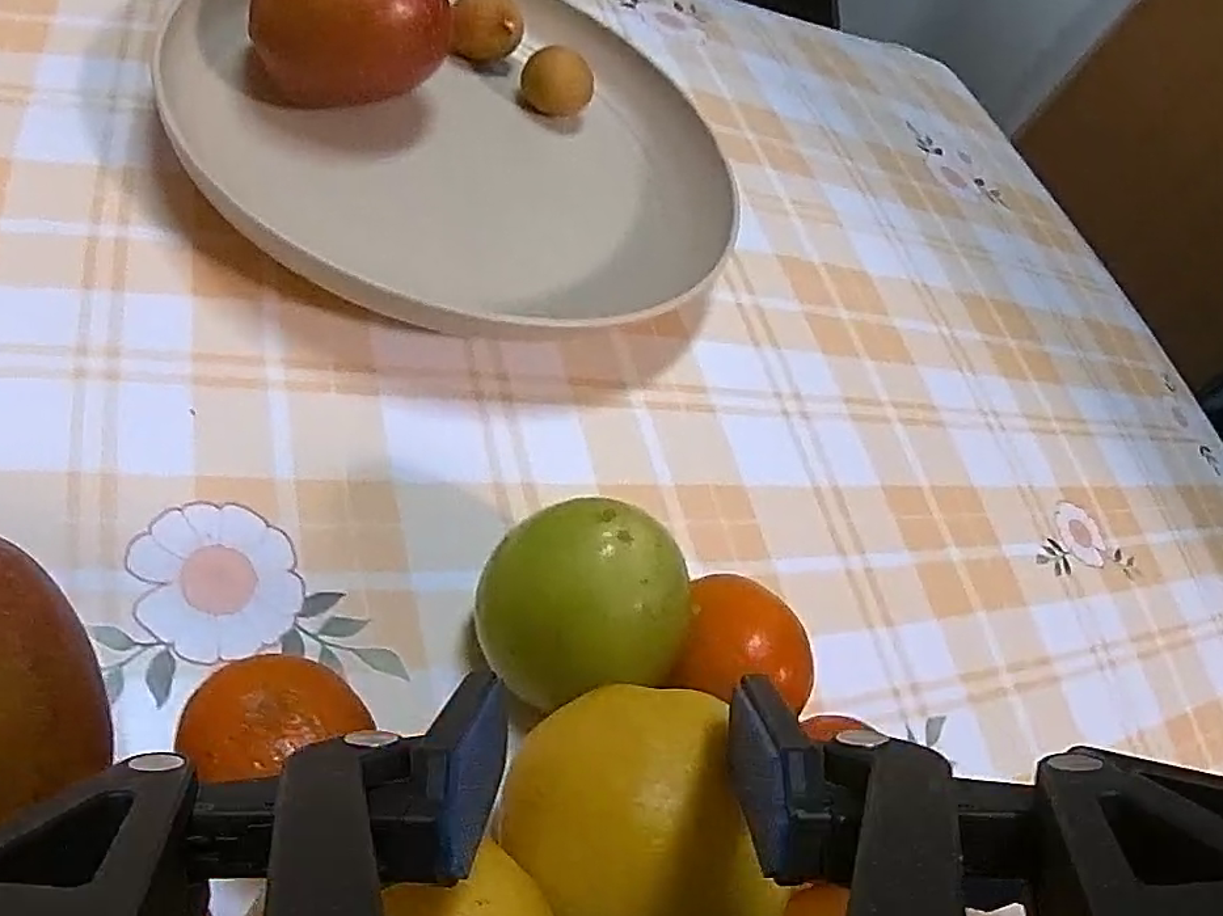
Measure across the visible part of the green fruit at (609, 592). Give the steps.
Real size: about 4.5 cm
Edges: (475, 627), (687, 573)
Size in pixels = sqrt((687 - 475)^2 + (627 - 573)^2) = 219 px
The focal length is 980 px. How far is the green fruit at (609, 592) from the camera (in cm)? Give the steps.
Depth = focal length * real size / size in pixels = 980 * 4.5 / 219 = 20.1 cm
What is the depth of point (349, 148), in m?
0.289
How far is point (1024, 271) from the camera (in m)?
0.470
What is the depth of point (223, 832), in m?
0.090
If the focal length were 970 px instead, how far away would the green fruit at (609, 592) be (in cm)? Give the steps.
Depth = focal length * real size / size in pixels = 970 * 4.5 / 219 = 19.9 cm
